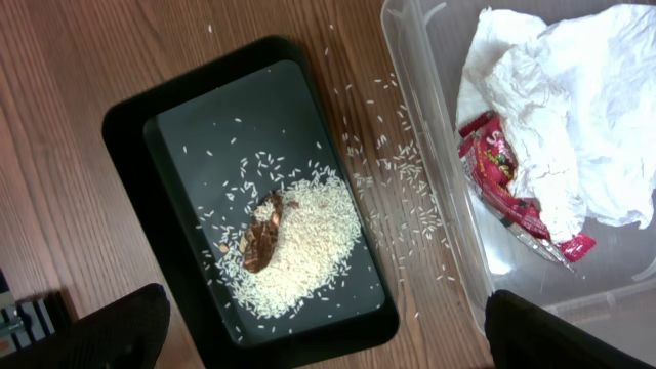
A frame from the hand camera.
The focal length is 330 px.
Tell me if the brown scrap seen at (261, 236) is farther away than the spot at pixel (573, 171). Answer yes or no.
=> Yes.
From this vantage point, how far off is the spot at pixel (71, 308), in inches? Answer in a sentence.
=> Looking through the camera, the spot at pixel (71, 308) is about 14.0 in away.
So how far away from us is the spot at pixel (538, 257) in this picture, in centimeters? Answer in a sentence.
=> In camera coordinates, the spot at pixel (538, 257) has a depth of 29.4 cm.
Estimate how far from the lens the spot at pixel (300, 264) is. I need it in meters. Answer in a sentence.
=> From the viewpoint of this photo, the spot at pixel (300, 264) is 0.316 m away.
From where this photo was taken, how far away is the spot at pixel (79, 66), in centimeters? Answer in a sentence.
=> Along the camera's viewing axis, the spot at pixel (79, 66) is 31.3 cm out.
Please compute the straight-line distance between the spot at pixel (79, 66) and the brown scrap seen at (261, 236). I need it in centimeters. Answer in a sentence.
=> From the spot at pixel (79, 66) to the brown scrap seen at (261, 236) it is 23.9 cm.
